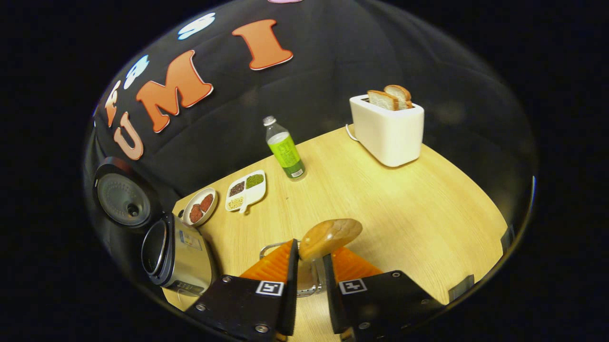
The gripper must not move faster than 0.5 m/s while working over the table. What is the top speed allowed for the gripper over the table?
The gripper may move at up to 0.5 m/s.
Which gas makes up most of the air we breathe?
Nitrogen
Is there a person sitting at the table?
No, nobody is there.
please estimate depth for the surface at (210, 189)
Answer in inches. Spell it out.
Twenty-three inches.
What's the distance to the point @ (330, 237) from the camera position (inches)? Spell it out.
Four inches.
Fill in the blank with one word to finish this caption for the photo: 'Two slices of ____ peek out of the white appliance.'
Bread
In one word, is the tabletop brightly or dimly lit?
Brightly
